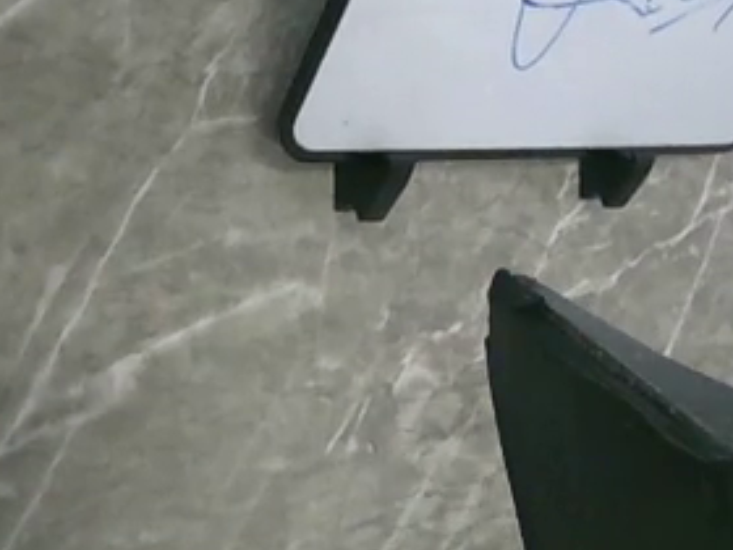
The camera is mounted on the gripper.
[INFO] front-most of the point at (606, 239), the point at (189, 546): the point at (189, 546)
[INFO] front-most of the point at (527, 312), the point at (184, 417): the point at (527, 312)
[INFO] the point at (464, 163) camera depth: 18.2 inches
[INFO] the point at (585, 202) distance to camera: 20.2 inches
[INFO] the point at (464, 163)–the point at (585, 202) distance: 3.2 inches
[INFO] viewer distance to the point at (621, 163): 19.3 inches
